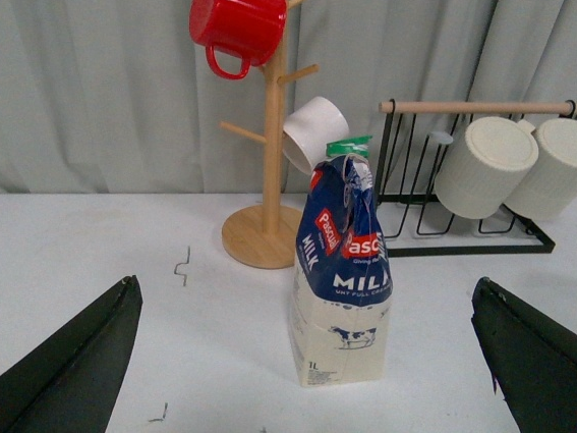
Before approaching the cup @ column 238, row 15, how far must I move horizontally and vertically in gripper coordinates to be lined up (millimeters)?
Left by 30mm, up by 28mm.
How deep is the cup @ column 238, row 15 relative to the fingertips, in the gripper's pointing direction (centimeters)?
30.5cm.
